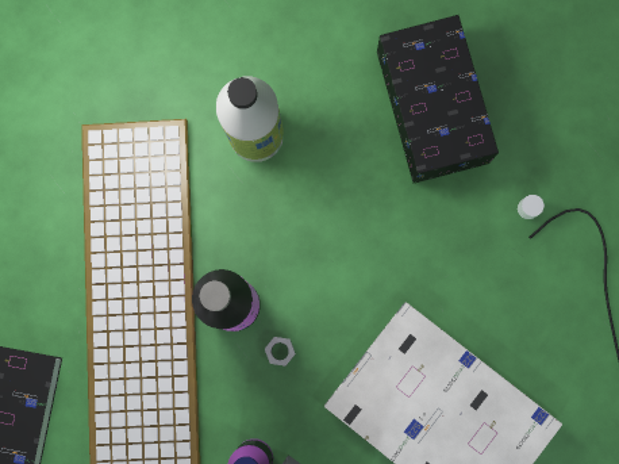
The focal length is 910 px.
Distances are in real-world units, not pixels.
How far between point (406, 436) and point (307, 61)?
0.470 m

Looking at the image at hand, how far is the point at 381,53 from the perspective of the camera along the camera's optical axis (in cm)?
109.1

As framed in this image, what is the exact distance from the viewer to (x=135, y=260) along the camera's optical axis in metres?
1.089

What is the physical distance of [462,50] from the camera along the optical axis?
1065 millimetres

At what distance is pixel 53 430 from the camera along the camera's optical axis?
3.548 feet

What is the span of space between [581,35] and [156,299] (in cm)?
61.3

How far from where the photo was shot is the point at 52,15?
114.8cm

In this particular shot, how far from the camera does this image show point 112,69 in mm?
1137

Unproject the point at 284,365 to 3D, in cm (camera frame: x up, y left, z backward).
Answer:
(-15.8, 3.0, -106.9)

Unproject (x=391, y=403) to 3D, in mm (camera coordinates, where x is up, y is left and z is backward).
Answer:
(-199, -95, -1052)

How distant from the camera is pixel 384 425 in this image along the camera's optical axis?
3.441 feet

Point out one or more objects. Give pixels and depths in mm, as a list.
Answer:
- box (435,99): 1058 mm
- book (443,415): 1049 mm
- bottle (250,463): 952 mm
- cap (530,207): 1078 mm

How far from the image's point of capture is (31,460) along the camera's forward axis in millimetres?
1050
